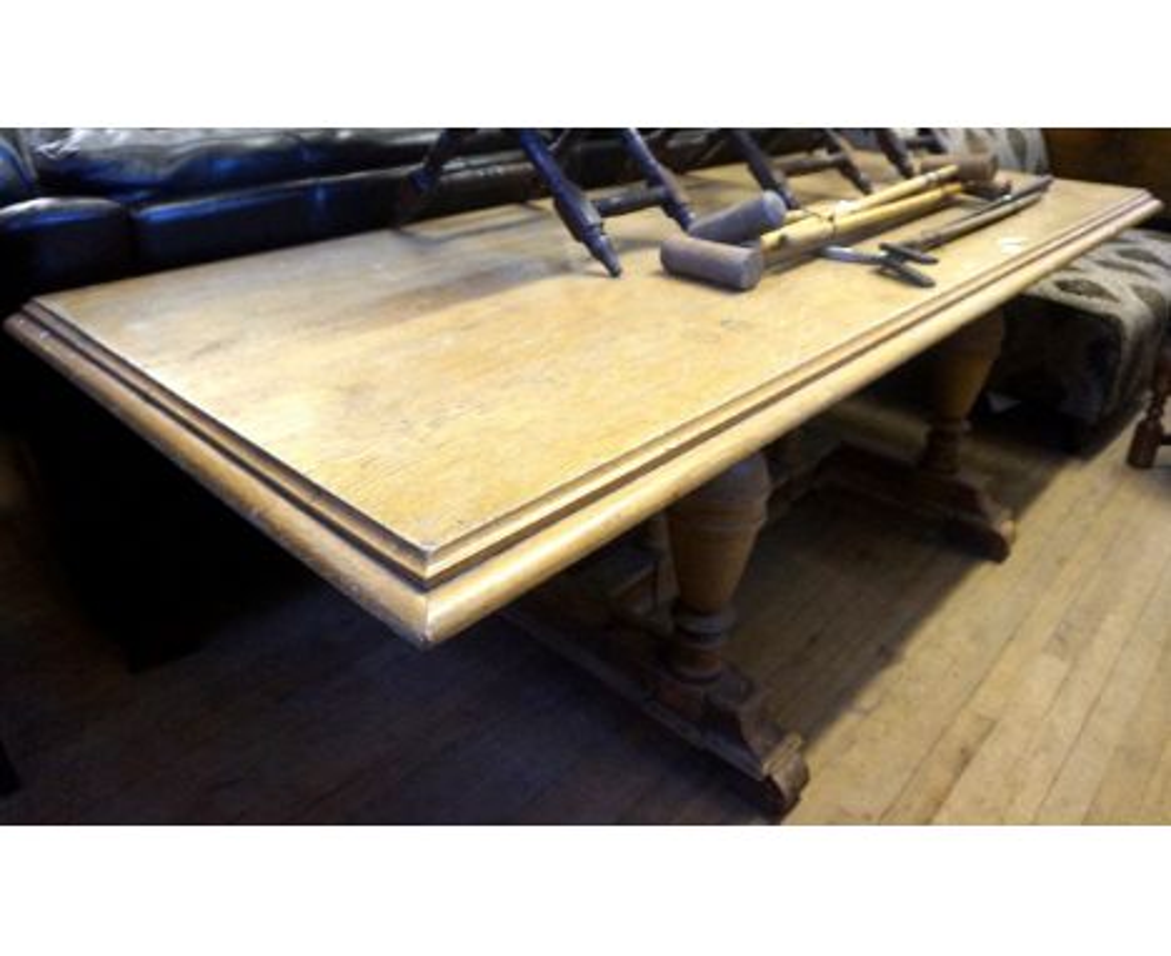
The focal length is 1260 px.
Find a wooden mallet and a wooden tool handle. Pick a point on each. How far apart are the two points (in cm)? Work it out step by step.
Wooden mallet: at (791, 239), depth ≈ 267.5 cm
Wooden tool handle: at (851, 221), depth ≈ 286.8 cm
Gap in the image plane ≈ 18.5 cm
Depth gap = 286.8 - 267.5 = 19.3 cm
Total distance = √(gap in the image plane² + depth gap²) = √(18.5² + 19.3²) = 26.7 cm
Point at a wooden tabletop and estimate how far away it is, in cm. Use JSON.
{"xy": [509, 379], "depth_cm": 212.2}
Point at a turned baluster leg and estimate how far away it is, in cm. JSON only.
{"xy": [709, 629], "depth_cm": 270.8}
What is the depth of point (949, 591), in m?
3.465
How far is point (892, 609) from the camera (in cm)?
339.0
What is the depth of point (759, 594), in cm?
344.4
